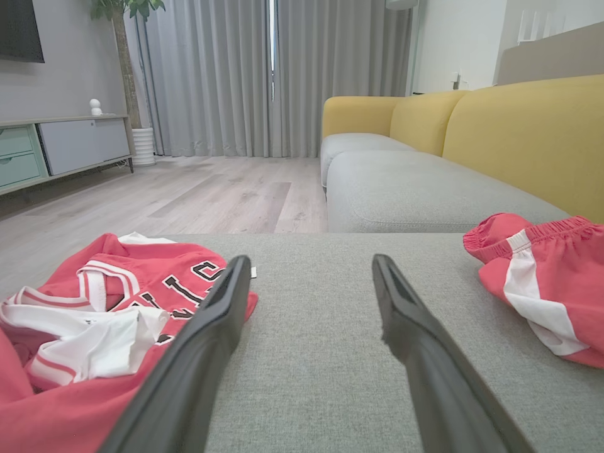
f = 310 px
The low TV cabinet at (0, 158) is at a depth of 161.3 centimeters.
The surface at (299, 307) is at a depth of 29.8 centimeters.
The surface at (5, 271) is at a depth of 114.2 centimeters.
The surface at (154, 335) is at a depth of 24.3 centimeters.
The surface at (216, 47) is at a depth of 344.6 centimeters.
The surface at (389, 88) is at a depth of 352.8 centimeters.
